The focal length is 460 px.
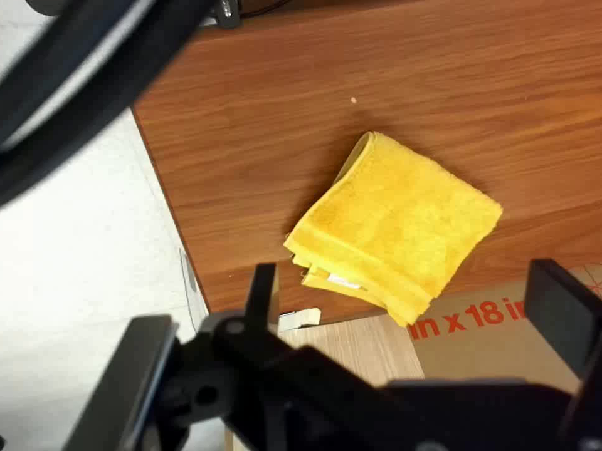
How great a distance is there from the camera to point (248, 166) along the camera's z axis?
17.56 inches

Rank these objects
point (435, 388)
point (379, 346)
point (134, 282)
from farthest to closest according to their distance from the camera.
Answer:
point (134, 282) → point (379, 346) → point (435, 388)

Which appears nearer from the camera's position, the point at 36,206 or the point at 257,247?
the point at 257,247

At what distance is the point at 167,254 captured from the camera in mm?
1375

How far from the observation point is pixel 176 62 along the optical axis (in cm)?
38.6

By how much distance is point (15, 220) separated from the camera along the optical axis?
1260mm

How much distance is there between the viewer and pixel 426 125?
17.33 inches

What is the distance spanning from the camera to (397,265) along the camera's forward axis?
0.517 m

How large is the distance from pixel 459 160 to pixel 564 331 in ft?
1.187

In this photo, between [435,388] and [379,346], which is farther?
[379,346]

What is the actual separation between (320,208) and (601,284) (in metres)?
0.388

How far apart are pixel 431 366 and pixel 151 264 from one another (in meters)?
1.037

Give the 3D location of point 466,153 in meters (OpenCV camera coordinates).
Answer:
(0.169, -0.074, 0.463)

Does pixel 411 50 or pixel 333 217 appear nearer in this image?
pixel 411 50

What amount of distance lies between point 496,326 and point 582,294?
1.588ft

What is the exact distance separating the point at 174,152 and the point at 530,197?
38.3 centimetres

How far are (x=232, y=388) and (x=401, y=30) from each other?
361 millimetres

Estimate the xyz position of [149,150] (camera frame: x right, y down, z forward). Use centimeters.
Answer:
(-13.7, -6.9, 42.6)

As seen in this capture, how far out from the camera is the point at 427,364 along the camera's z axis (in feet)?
1.799

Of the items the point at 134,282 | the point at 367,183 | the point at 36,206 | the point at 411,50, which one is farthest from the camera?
the point at 134,282

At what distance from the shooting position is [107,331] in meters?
1.538

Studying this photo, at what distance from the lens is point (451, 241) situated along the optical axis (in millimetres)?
504

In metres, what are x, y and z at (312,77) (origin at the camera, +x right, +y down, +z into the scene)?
(0.011, -0.130, 0.404)
